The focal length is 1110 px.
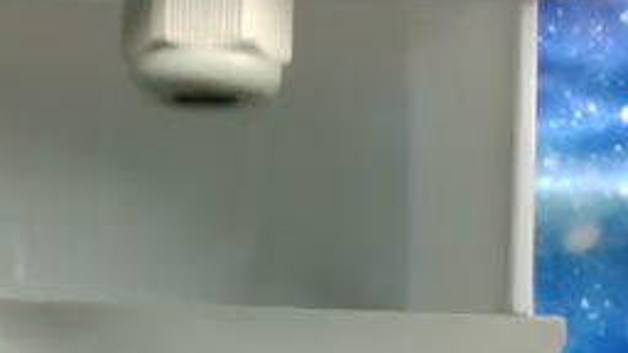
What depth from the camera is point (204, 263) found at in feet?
1.095

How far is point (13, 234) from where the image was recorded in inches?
12.48

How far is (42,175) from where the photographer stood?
1.057 ft

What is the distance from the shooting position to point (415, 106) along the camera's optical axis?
32.4cm

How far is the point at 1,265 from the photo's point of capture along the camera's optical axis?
1.033ft

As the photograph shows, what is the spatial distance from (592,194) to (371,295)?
0.081 m

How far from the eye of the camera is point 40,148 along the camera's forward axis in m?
0.322

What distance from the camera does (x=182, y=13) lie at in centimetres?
18.4

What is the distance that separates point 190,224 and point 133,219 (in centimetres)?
1.7

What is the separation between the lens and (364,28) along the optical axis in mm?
324

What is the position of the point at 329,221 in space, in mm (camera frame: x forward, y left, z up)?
(334, -5, -14)

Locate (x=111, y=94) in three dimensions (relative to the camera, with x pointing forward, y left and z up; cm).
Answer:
(32.6, 6.0, 2.5)

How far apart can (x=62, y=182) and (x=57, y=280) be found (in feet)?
0.097

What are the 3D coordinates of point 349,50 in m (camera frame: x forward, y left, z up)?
(0.326, -0.010, 0.037)

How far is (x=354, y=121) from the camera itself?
0.330 meters
